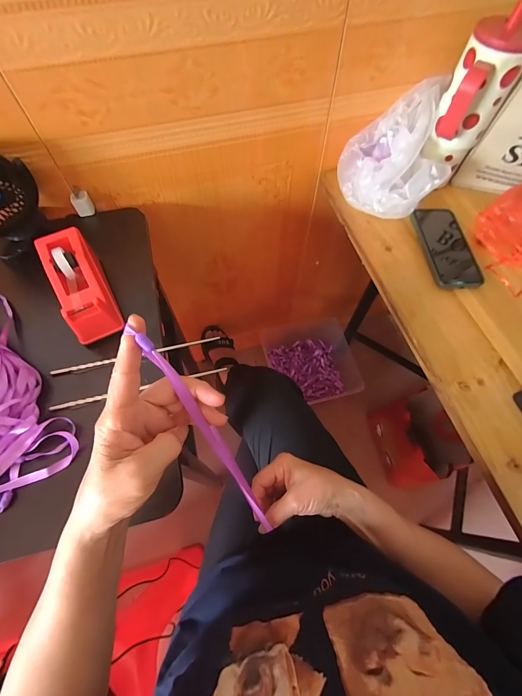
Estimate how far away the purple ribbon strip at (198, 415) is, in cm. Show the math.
Opposite edges: (127, 323), (272, 529)
Physical size ≈ 24.6 cm
Size in pixels = √((272 - 127)² + (529 - 323)²) = 252 px
Focal length ≈ 310 px
Depth = focal length · physical size / size in pixels = 310 · 24.6 / 252 = 30.3 cm
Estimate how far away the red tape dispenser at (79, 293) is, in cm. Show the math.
Opposite edges: (56, 232), (102, 338)
Physical size ≈ 16.0 cm
Size in pixels = √((102 - 56)² + (338 - 232)²) = 116 px
Depth = focal length · physical size / size in pixels = 310 · 16.0 / 116 = 42.8 cm
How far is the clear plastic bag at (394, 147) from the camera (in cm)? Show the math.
Opposite edges: (337, 171), (451, 77)
Physical size ≈ 25.2 cm
Size in pixels = √((451 - 337)² + (171 - 77)²) = 148 px
Depth = focal length · physical size / size in pixels = 310 · 25.2 / 148 = 52.8 cm
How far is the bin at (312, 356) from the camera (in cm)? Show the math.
Opposite edges: (268, 365), (347, 344)
Physical size ≈ 30.8 cm
Size in pixels = √((347 - 268)² + (365 - 344)²) = 82 px
Depth = focal length · physical size / size in pixels = 310 · 30.8 / 82 = 116.4 cm
